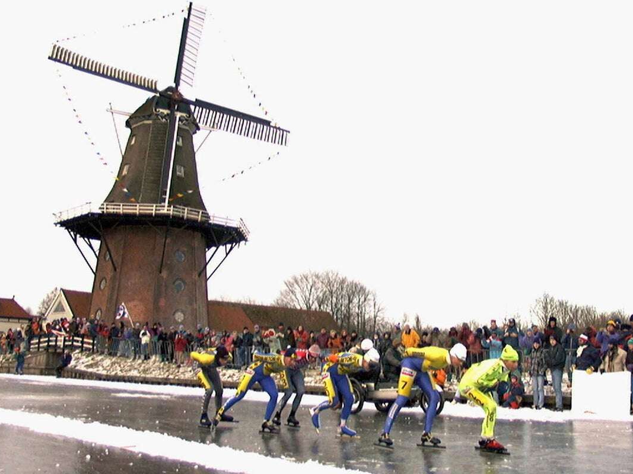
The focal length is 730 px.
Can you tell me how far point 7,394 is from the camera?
19954mm

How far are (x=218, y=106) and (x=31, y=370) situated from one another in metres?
20.7

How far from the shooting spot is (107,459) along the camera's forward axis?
9032mm

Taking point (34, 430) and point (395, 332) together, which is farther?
point (395, 332)

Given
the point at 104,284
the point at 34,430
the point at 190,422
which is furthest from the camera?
the point at 104,284

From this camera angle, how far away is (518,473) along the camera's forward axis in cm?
899

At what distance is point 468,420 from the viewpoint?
1642 centimetres

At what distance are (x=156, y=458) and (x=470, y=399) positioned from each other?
493 centimetres

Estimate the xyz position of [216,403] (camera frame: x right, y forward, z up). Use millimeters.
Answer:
(-1887, 13924, -3162)

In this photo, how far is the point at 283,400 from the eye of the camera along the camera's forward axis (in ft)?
46.6

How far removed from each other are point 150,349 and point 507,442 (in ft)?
77.8

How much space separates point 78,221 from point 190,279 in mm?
7576

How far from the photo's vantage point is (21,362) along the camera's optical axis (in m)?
36.1

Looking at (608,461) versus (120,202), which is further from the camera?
(120,202)

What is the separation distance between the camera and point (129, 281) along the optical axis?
4273 cm

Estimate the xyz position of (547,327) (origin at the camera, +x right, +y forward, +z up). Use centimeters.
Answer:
(630, 1999, -247)

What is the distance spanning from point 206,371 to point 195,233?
31.5 metres

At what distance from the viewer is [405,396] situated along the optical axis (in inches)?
460

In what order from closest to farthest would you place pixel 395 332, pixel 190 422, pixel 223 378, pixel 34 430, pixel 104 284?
pixel 34 430
pixel 190 422
pixel 395 332
pixel 223 378
pixel 104 284

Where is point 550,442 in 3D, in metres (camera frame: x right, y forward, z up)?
(3.88, 12.13, -3.41)

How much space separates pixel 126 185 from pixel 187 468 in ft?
126

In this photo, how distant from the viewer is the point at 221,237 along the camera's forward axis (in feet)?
152

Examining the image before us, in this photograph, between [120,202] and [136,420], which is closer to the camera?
[136,420]
